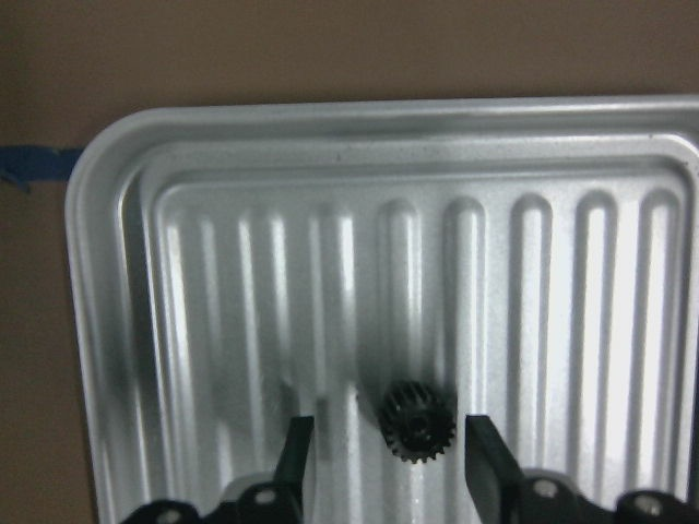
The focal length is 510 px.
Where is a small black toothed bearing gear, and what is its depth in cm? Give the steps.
Position in the image: (416, 419)
Endpoints: (385, 396), (444, 449)
Size in the image = √((444 − 385)² + (449 − 396)²) = 79 px
Actual size ≈ 2.3 cm
Distance from the camera = focal length × actual size ÷ size in the image = 510 × 2.3 ÷ 79 = 14.8 cm
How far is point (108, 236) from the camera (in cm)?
14.3
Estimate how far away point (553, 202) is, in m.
0.153
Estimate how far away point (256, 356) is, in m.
0.154
